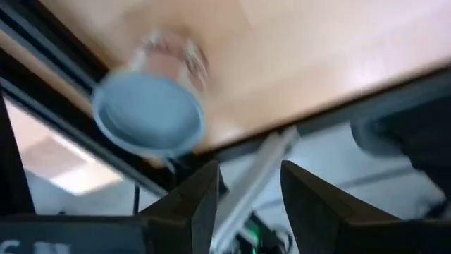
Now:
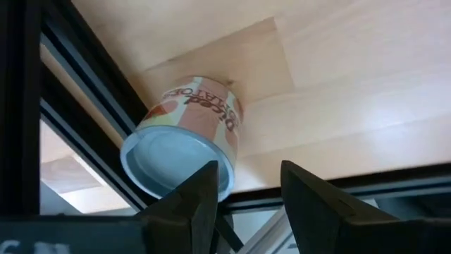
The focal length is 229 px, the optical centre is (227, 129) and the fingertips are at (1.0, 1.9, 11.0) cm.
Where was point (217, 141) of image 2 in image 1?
[181, 83]
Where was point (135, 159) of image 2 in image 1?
[110, 118]
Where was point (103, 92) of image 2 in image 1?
[62, 59]
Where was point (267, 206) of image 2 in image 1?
[247, 153]
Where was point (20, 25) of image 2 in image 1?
out of view
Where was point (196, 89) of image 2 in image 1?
[153, 39]
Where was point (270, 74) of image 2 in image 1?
[224, 15]
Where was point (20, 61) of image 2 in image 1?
out of view
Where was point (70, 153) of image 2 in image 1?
[47, 134]
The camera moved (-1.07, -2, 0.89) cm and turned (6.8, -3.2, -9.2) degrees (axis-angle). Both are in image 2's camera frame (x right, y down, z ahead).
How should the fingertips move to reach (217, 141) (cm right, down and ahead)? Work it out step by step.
Match in image 1: (181, 83)
Lens distortion: small
With the camera's turn undone = (181, 83) rotated by (-6.8, 3.2, 9.2) degrees = (200, 105)
Parallax in y = 105 - 141 = -36 px
Pixels from centre = 105 - 129 = -24 px
Depth = (focal length * move down - pixels from centre * move ahead) / parallax = (229 * (-2) - (-24) * 0.89) / (-36) = (-458 - (-21.36)) / (-36) = -436.64 / (-36) = 12.1 cm
Right of the camera = (x - centre x) * depth / focal length = (217 - 227) * 12.1 / 229 = -0.5 cm
Down from the camera = (y - centre y) * depth / focal length = (141 - 129) * 12.1 / 229 = 0.6 cm
From the fingertips = (right, down, depth) - fingertips = (-0.5, 0.6, 12.1) - (1.0, 1.9, 11.0) = (-1.5, -1.3, 1.1) cm
Between the fingers? maybe
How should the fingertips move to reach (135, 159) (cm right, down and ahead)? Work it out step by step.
Match in image 1: (110, 118)
Lens distortion: small
With the camera's turn undone = (110, 118) rotated by (-6.8, 3.2, 9.2) degrees = (127, 128)
Parallax in y = 128 - 159 = -31 px
Pixels from centre = 128 - 129 = -1 px
Depth = (focal length * move down - pixels from centre * move ahead) / parallax = (229 * (-2) - (-1) * 0.89) / (-31) = (-458 - (-0.89)) / (-31) = -457.11 / (-31) = 14.7 cm
Right of the camera = (x - centre x) * depth / focal length = (135 - 227) * 14.7 / 229 = -5.9 cm
Down from the camera = (y - centre y) * depth / focal length = (159 - 129) * 14.7 / 229 = 1.9 cm
From the fingertips = (right, down, depth) - fingertips = (-5.9, 1.9, 14.7) - (1.0, 1.9, 11.0) = (-6.9, 0.0, 3.7) cm
Between the fingers? no
